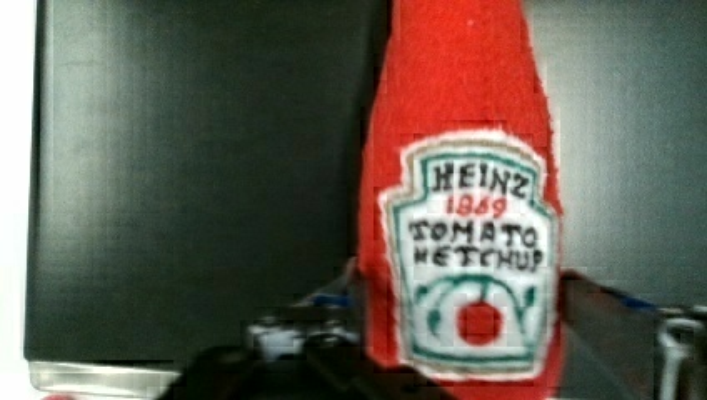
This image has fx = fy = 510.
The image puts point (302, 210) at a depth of 19.6 cm.
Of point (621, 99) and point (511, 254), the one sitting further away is point (621, 99).
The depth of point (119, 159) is 19.5 cm.
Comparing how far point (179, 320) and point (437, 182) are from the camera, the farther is point (179, 320).
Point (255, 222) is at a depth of 19.6 cm.
